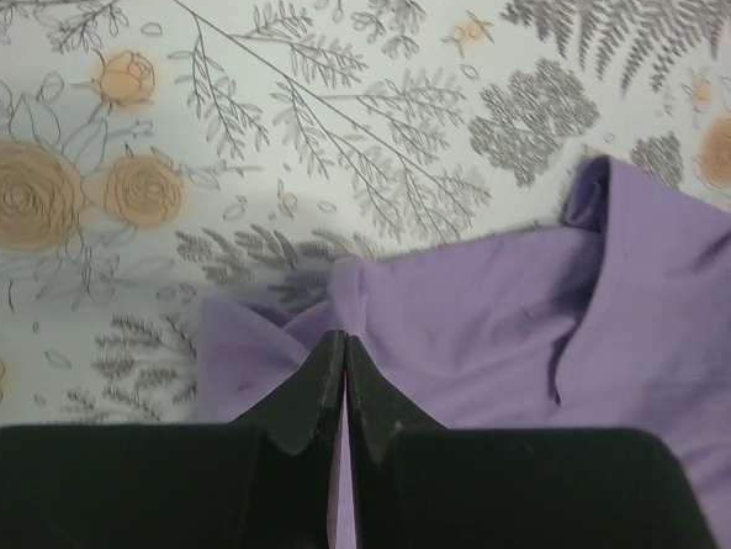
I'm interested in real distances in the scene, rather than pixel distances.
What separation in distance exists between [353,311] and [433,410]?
80mm

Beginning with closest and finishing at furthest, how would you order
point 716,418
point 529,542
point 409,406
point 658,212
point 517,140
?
point 529,542
point 409,406
point 517,140
point 658,212
point 716,418

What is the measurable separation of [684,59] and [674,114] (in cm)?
2.8

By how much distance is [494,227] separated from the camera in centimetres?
24.1

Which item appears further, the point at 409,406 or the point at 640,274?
the point at 640,274

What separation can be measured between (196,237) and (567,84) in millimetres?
190

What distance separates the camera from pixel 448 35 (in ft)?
0.70

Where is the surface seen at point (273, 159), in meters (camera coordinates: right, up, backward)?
(-0.037, 0.046, -0.195)

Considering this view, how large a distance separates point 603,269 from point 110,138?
0.24m

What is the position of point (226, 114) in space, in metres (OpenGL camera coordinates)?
(-0.054, 0.062, -0.185)

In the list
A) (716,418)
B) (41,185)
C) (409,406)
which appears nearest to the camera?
(409,406)

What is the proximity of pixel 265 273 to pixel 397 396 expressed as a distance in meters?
0.12

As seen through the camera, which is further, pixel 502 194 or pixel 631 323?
pixel 631 323

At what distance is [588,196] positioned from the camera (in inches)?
10.14

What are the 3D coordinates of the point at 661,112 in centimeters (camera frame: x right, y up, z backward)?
(16.0, 8.7, -26.7)

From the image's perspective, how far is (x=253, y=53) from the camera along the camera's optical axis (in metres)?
0.18

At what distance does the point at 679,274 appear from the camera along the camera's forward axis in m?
0.29

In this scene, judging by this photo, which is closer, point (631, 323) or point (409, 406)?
point (409, 406)

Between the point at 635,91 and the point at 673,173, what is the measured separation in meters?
0.06

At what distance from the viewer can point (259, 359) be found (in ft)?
0.65

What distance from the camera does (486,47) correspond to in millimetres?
221

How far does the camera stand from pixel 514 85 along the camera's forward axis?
230mm

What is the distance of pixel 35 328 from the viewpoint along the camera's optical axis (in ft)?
0.57
